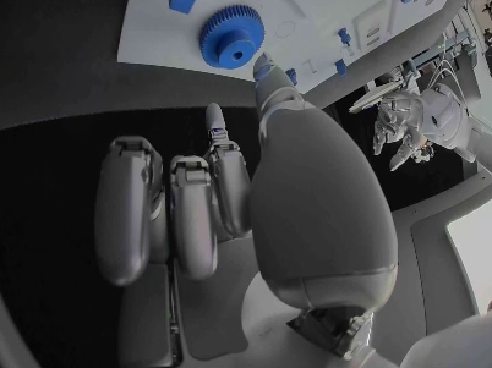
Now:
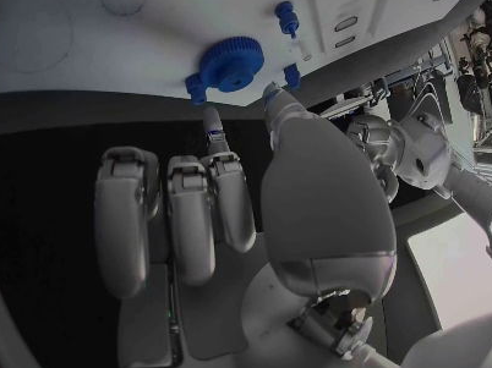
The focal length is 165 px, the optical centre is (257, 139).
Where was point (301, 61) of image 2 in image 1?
[348, 57]
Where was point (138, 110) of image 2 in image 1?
[244, 96]
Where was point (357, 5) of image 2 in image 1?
[378, 22]
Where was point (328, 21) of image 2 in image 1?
[363, 33]
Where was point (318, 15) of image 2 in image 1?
[359, 31]
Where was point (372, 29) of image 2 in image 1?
[390, 30]
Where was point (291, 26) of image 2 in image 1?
[347, 40]
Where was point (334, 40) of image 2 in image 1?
[366, 42]
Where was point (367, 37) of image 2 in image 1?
[387, 35]
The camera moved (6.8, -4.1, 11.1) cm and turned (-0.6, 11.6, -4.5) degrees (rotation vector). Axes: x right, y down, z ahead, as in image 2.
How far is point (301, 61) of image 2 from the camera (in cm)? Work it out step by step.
Match in image 1: (348, 57)
Lens distortion: too large to triangulate
Depth by eye ≈ 20.6 cm
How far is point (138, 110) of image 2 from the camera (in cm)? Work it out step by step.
Match in image 1: (244, 96)
Lens distortion: too large to triangulate
Depth by eye ≈ 17.0 cm
